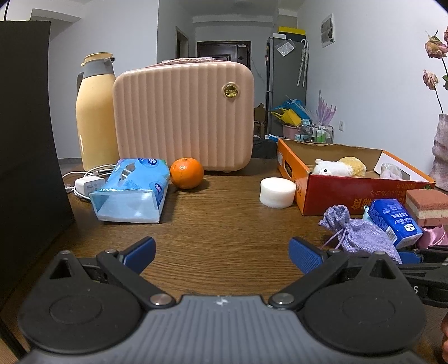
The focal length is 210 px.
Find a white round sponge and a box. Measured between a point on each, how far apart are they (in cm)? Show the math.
White round sponge: pixel (277, 191), depth ~ 32.2 cm
Box: pixel (350, 193), depth ~ 28.3 cm
Difference across the image ~ 11.2 cm
Depth difference = 32.2 - 28.3 = 3.9 cm
Straight-line distance = sqrt(difference across the image**2 + depth difference**2) = sqrt(11.2**2 + 3.9**2) = 11.9 cm
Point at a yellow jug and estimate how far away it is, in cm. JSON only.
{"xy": [95, 114], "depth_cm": 41.3}
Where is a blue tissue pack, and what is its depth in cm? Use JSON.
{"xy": [134, 190], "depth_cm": 26.4}
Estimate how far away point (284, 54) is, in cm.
240.3
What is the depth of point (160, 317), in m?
0.05
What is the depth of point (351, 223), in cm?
20.0
